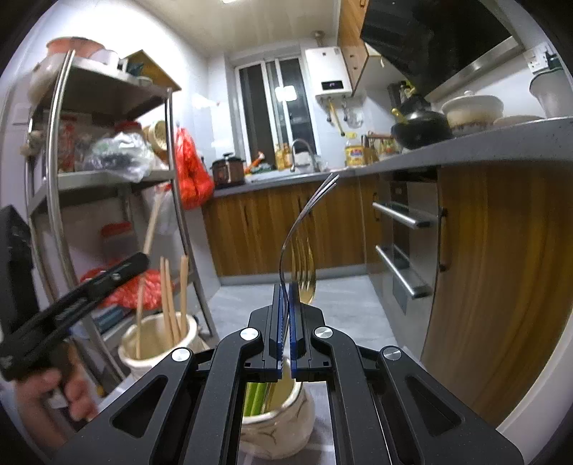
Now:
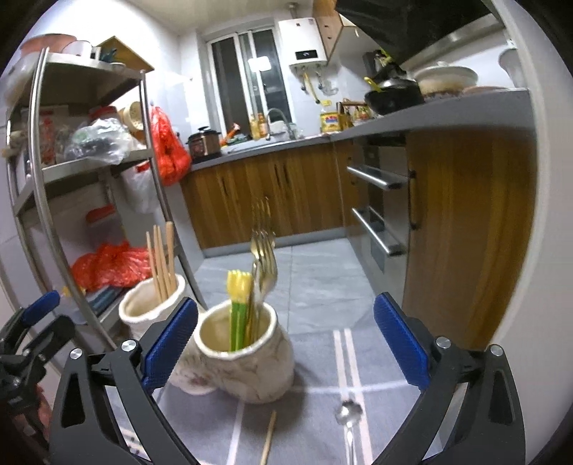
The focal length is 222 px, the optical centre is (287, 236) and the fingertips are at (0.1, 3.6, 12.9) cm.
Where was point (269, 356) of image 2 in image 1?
[290, 420]
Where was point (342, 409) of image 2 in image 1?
out of view
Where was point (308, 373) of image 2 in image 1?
[327, 430]
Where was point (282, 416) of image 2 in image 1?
out of view
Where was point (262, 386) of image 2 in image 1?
[276, 448]
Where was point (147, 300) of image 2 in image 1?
[154, 338]
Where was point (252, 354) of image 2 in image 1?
[271, 419]
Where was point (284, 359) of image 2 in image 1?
[305, 420]
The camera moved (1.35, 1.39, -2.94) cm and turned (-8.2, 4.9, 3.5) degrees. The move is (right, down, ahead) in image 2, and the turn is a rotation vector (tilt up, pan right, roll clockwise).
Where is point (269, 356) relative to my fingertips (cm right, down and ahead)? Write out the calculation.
In image 1: (290, 420)
Lens distortion: too large to triangulate
Estimated depth ≈ 16.8 cm
Right of the camera ≈ -1.5 cm
Down from the camera ≈ 10.3 cm
From the fingertips = (right, down, depth) - fingertips = (-1.5, 10.3, 16.8) - (0.1, 3.6, 12.9) = (-1.6, 6.7, 3.9) cm
Between the fingers? no
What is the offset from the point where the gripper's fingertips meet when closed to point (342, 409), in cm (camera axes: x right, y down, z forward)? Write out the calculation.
In image 1: out of view, so can't triangulate
Estimated depth ≈ 16.5 cm
Right of the camera ≈ 5.5 cm
Down from the camera ≈ 17.3 cm
From the fingertips = (right, down, depth) - fingertips = (5.5, 17.3, 16.5) - (0.1, 3.6, 12.9) = (5.4, 13.7, 3.6) cm
Between the fingers? no
